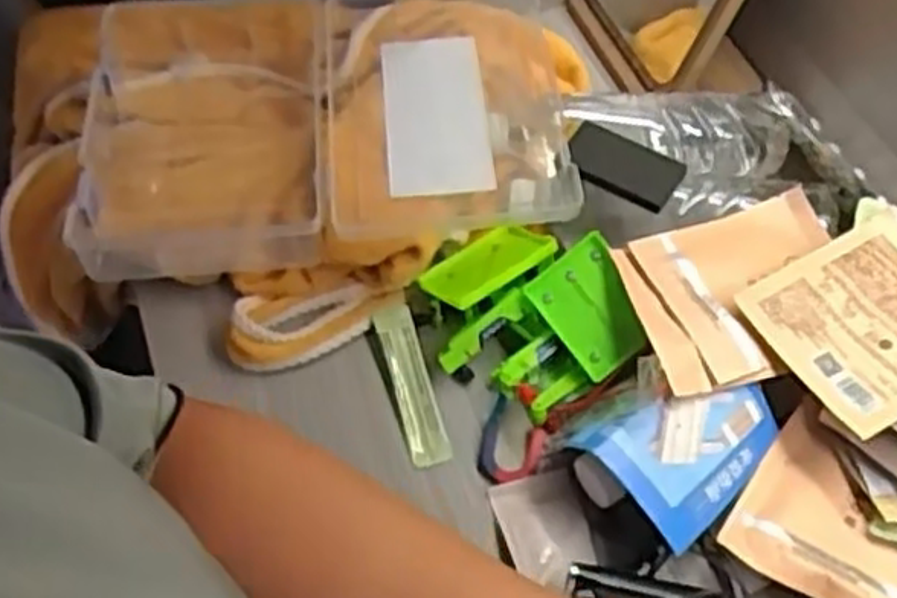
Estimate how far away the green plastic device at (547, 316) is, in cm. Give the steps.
Edge pixels: (443, 371), (614, 263)
Real span ≈ 12.8 cm
Apparent span = √((614 − 443)² + (371 − 263)²) = 202 px
Focal length ≈ 1020 px
Depth = focal length × real span / apparent span = 1020 × 12.8 / 202 = 64.6 cm
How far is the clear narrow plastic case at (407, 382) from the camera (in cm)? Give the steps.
Edge pixels: (385, 301), (435, 465)
Real span ≈ 10.9 cm
Apparent span = √((435 − 385)² + (465 − 301)²) = 171 px
Depth = focal length × real span / apparent span = 1020 × 10.9 / 171 = 65.0 cm
